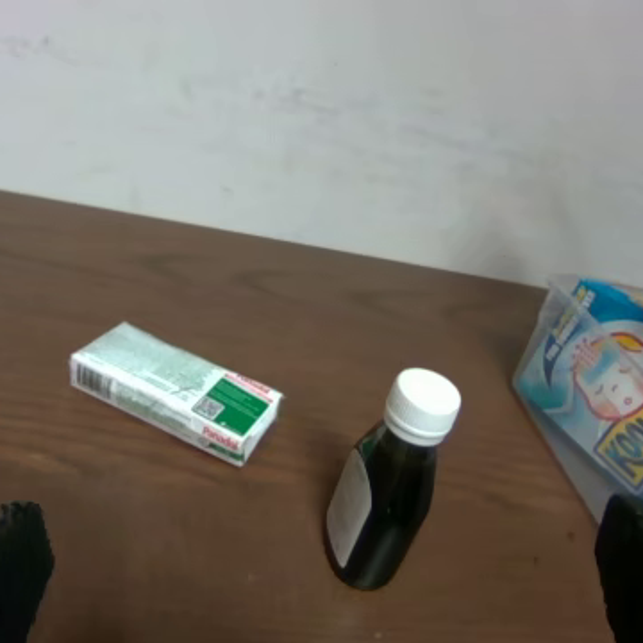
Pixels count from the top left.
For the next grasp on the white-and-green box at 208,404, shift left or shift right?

left

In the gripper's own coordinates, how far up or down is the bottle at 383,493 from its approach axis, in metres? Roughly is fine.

down: 0.11 metres

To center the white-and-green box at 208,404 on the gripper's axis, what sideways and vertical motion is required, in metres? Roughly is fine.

left: 0.06 metres; down: 0.12 metres

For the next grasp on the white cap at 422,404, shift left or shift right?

right

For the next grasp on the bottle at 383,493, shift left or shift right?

right

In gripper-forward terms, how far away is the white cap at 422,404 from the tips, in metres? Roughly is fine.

around 0.13 metres

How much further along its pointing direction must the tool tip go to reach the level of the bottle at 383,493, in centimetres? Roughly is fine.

around 13 centimetres

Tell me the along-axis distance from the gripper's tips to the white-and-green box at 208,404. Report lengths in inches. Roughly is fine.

around 8 inches

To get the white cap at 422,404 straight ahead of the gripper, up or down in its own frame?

down

